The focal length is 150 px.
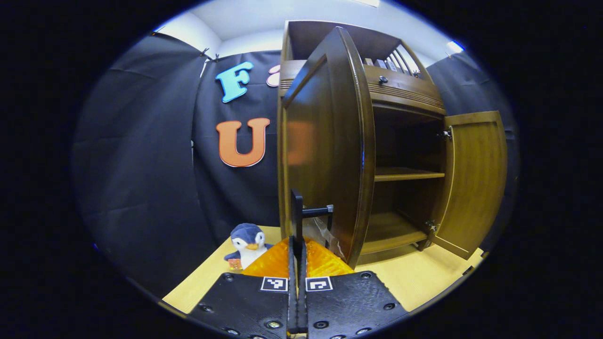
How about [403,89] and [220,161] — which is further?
[220,161]

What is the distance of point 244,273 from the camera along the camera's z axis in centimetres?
6.9

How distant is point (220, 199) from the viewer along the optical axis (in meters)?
0.789

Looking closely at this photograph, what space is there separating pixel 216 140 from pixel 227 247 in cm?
62.9

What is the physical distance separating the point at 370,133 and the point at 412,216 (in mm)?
646

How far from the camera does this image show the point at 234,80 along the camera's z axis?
693 millimetres

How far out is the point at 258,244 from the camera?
13.83 inches

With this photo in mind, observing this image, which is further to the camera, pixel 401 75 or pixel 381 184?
pixel 381 184

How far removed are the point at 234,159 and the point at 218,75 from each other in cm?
65.0

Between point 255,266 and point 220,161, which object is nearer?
point 255,266

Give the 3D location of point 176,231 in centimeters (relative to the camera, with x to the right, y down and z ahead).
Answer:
(-59.0, 32.8, 49.6)

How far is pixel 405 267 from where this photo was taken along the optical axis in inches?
12.54

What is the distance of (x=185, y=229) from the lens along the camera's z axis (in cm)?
55.4

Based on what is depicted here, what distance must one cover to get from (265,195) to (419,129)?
2.709ft

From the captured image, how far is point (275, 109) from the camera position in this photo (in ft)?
2.416

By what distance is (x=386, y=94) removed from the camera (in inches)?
11.60

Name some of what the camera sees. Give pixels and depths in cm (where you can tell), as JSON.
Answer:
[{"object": "small penguin toy", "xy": [247, 244], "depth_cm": 33.5}, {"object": "slim dark handle bar", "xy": [315, 211]}]

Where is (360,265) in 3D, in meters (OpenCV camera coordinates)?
(0.214, 0.369, 0.396)
